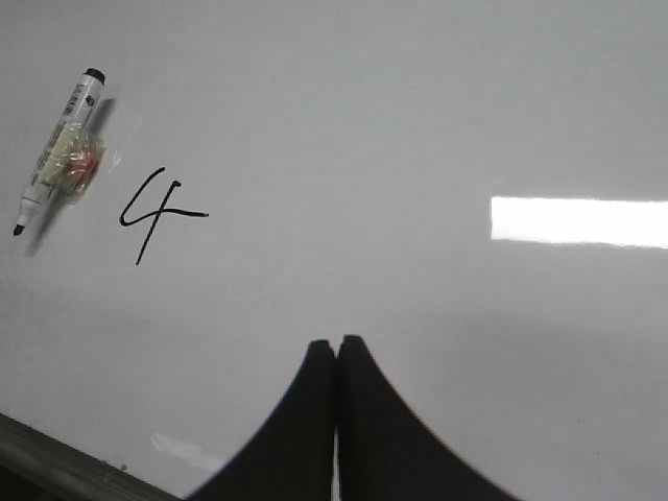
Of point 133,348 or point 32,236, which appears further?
point 32,236

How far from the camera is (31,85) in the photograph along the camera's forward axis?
0.467 meters

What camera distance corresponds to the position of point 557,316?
0.212 m

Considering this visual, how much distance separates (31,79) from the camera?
470mm

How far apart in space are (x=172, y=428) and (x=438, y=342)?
0.145 m

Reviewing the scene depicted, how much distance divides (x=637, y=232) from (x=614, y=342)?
0.154 ft

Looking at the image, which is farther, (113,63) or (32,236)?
(113,63)

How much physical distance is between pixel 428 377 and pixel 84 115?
0.306 m

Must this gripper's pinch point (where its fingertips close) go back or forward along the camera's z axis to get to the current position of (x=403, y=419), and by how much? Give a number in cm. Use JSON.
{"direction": "back", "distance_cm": 3.6}

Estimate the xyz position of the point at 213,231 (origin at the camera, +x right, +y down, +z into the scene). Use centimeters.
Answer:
(-7.5, -0.5, 30.6)

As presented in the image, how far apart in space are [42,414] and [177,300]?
10.8 cm

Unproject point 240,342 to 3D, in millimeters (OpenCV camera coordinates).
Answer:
(-51, 54, 268)

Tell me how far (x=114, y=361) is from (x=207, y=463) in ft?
0.297

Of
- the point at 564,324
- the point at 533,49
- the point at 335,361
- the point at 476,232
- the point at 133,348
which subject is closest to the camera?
the point at 335,361

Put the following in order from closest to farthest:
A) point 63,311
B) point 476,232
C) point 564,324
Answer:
1. point 564,324
2. point 476,232
3. point 63,311

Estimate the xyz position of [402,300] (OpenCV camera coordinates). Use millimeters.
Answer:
(30, 29, 241)

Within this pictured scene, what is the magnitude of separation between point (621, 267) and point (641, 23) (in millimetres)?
122

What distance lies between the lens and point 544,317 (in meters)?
0.214

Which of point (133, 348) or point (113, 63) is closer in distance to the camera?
point (133, 348)

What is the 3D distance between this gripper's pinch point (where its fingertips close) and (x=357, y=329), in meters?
0.128

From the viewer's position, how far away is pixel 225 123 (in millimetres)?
337

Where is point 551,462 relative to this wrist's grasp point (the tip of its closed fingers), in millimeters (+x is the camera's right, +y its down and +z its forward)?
(80, 53, 78)

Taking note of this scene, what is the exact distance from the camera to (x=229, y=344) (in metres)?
0.271

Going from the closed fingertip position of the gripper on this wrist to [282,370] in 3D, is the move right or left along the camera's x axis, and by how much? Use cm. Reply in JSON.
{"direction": "left", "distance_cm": 2.8}

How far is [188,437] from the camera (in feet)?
0.851

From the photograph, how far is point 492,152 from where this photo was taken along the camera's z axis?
251 millimetres

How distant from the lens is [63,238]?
36.0 cm
